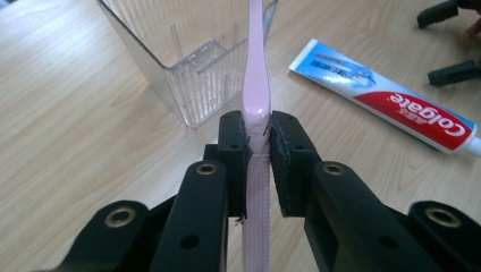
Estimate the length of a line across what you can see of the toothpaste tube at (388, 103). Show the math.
True size: about 3.9 cm
Edge pixels: (381, 117), (399, 84)
Apparent size = sqrt((399 - 381)^2 + (117 - 84)^2) = 38 px
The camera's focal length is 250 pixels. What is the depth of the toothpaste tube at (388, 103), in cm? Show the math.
Distance = focal length * true size / apparent size = 250 * 3.9 / 38 = 25.7 cm
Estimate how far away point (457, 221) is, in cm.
5.9
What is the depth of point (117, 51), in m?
0.29
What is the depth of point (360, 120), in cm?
27.4
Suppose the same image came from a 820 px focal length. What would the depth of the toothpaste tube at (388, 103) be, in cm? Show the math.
Distance = focal length * true size / apparent size = 820 * 3.9 / 38 = 84.2 cm
